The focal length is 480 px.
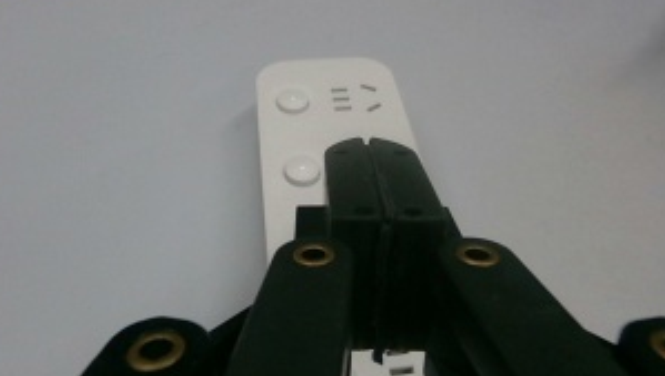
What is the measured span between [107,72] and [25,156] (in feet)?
0.242

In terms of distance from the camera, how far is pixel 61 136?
25.6 cm

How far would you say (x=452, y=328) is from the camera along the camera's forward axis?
2.91 inches

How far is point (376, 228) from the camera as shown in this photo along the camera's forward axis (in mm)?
85

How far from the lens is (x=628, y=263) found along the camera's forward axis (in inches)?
8.40

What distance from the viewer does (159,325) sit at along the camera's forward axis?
0.064 meters

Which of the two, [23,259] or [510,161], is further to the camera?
[510,161]

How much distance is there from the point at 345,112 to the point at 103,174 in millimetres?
124

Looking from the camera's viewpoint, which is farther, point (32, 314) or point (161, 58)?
point (161, 58)

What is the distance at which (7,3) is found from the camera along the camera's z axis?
34.1 centimetres

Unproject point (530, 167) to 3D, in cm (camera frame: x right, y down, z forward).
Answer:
(10.2, -1.0, 25.0)

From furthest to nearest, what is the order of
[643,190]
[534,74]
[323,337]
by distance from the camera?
1. [534,74]
2. [643,190]
3. [323,337]

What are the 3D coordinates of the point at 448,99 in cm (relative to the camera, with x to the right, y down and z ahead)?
(6.7, -5.2, 28.3)

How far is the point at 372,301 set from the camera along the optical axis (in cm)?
8.7

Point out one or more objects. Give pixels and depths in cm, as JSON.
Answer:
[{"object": "round button", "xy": [301, 170], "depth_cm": 19.9}, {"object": "strip", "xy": [299, 130], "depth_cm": 21.5}]

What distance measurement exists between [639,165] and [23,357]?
0.978 feet

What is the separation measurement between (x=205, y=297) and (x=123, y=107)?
13.3cm

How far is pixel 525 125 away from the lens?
270 mm
